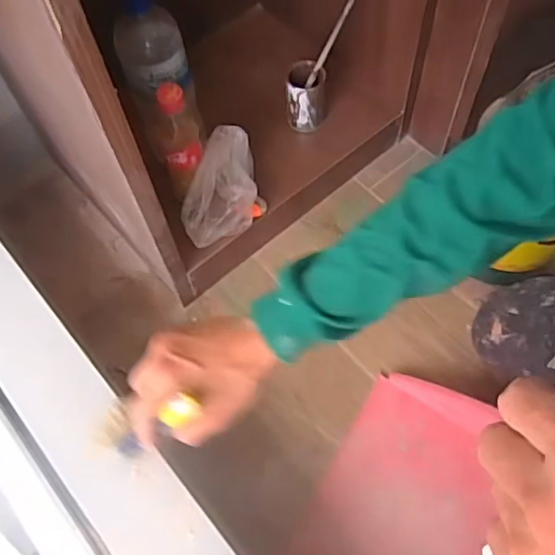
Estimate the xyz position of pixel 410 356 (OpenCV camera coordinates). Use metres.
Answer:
(0.177, 0.105, 0.786)

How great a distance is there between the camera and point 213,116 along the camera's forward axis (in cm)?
82.2

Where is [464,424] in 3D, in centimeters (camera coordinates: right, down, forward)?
(21.0, 16.5, 66.3)

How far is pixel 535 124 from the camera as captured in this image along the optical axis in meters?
0.352

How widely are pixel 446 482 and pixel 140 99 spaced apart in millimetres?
563

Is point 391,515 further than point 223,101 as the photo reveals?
No

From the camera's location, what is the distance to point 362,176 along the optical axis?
897 mm

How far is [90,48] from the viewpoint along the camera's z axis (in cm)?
43.5

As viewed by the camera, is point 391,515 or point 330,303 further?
point 391,515

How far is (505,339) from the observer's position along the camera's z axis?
66.9cm

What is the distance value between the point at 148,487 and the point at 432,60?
60.9 centimetres

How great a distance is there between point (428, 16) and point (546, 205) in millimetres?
456

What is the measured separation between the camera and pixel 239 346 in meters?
0.442

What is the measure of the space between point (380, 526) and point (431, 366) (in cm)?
22.3

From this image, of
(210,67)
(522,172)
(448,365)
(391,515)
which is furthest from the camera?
(210,67)

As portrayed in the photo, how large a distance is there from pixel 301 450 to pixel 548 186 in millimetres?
455

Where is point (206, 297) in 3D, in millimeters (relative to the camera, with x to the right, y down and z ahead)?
(-99, 28, 820)

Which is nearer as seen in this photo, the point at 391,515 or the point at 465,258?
the point at 465,258

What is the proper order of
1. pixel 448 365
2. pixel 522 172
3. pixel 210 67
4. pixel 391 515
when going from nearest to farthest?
1. pixel 522 172
2. pixel 391 515
3. pixel 448 365
4. pixel 210 67

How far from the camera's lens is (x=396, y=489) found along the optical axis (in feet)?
2.173

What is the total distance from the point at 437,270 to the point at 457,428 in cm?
33.0

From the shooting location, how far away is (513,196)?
1.194ft

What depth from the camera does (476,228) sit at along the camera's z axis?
38.0cm
